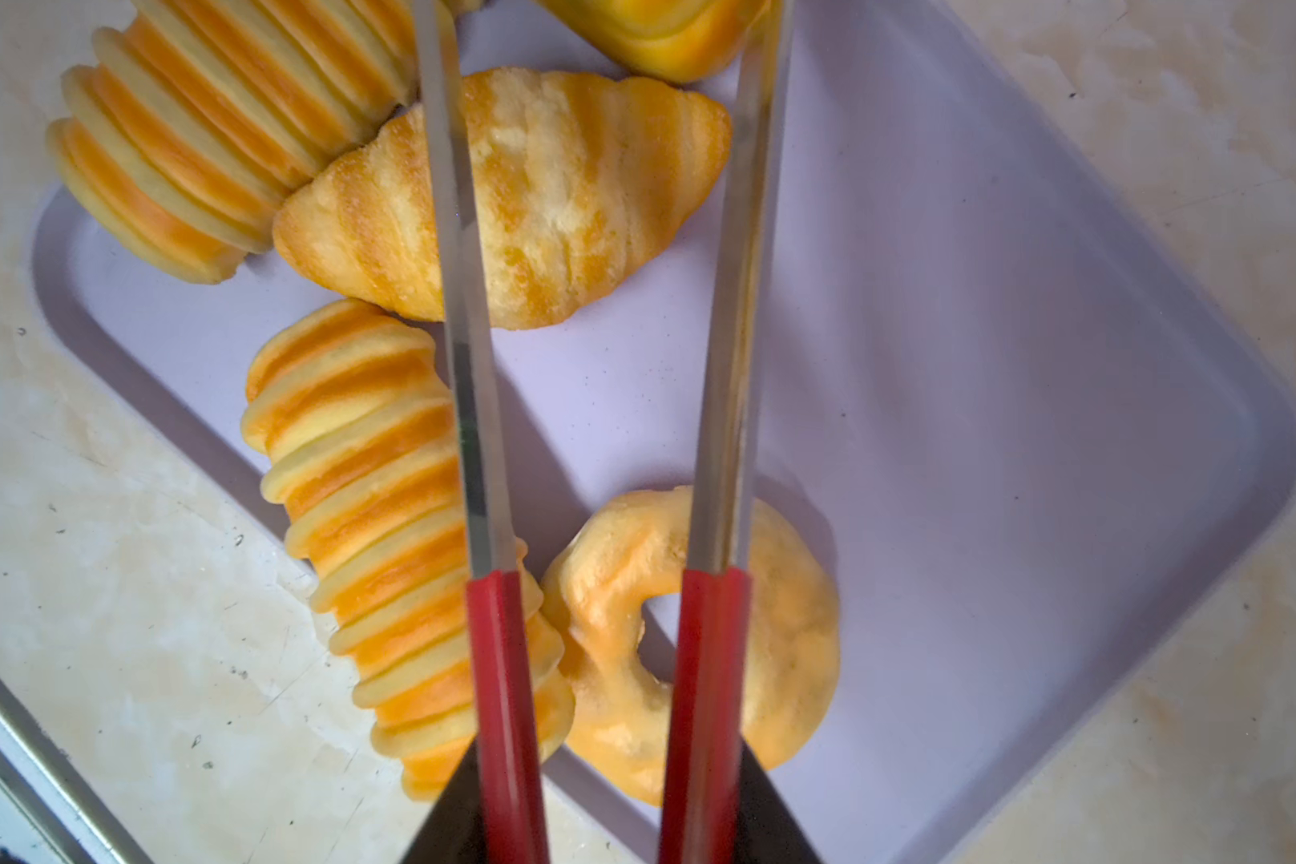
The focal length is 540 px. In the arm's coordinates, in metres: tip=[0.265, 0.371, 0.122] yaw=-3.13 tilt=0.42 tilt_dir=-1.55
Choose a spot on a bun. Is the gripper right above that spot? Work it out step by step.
Bun: pixel (656, 18)
Going straight down, the gripper lands at: (598, 604)
Error right in the picture ≈ 0.016 m
Error up in the picture ≈ 0.158 m
Picture right, in the arm's axes = (cos(yaw), sin(yaw)) = (cos(-3.13), sin(-3.13)) = (-1.000, -0.012)
Picture up, in the arm's axes = (-sin(yaw), cos(yaw)) = (0.012, -1.000)
Move = error right × picture right + error up × picture up = 0.016 × (-1.000, -0.012) + 0.158 × (0.012, -1.000) = (-0.014, -0.158) m
Goal = tip + move = (0.265, 0.371) + (-0.014, -0.158) = (0.251, 0.213) m
Length of the move = √((-0.014)² + (-0.158)²) = 0.159 m
Lined up (within 0.02 m)? 0.159 ≥ 0.02, so no
